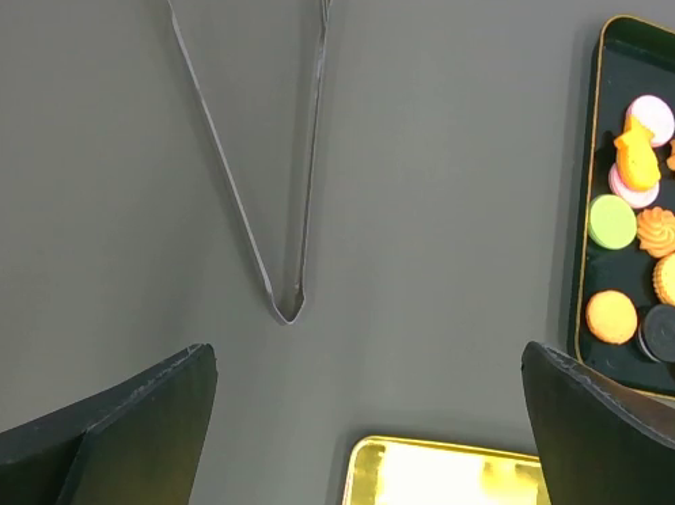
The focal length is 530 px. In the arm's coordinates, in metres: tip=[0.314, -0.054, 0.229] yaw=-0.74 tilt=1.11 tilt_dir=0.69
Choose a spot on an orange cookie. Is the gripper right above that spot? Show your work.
Orange cookie: at (611, 318)
Spot straight below the gripper: (286, 386)
Error right in the picture: about 0.244 m
Error up in the picture: about 0.051 m
Picture right, in the arm's axes = (cos(yaw), sin(yaw)) = (cos(-0.74), sin(-0.74)) = (0.738, -0.674)
Picture up, in the arm's axes = (-sin(yaw), cos(yaw)) = (0.674, 0.738)
Move = error right * picture right + error up * picture up = 0.244 * (0.738, -0.674) + 0.051 * (0.674, 0.738) = (0.214, -0.127) m
Target = tip + move = (0.314, -0.054) + (0.214, -0.127) = (0.528, -0.181) m
Distance to move = sqrt(0.214^2 + (-0.127)^2) = 0.249 m
Lined up (within 0.02 m)? 0.249 >= 0.02, so no
